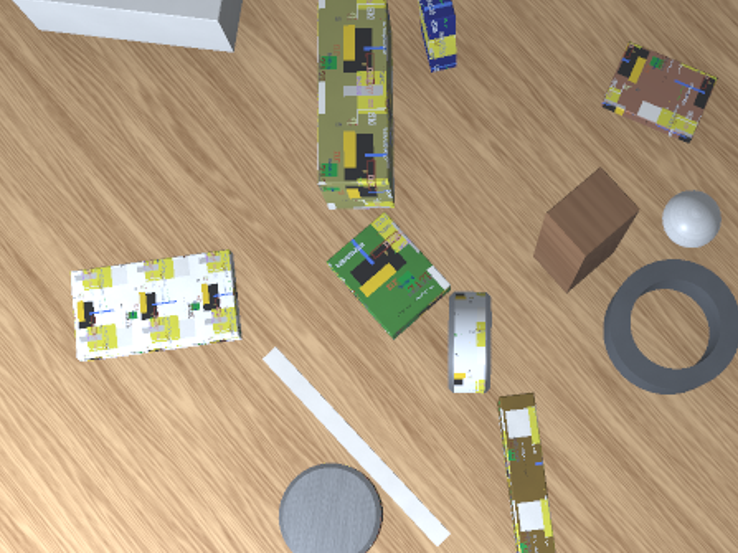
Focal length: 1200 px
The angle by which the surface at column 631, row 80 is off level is 0 deg.
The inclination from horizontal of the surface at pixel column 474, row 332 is 3 deg.
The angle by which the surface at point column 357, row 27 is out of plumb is 90 deg.
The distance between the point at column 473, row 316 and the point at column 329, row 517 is 20.5 cm.
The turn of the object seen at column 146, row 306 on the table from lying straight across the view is 7 deg.
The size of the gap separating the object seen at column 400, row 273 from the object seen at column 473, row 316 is 1.1 cm.
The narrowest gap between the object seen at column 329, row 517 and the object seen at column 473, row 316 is 10.1 cm.
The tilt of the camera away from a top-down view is 11 deg.
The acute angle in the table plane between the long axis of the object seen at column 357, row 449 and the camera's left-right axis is 47 deg.
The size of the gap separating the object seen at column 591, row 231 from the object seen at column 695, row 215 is 4.5 cm.
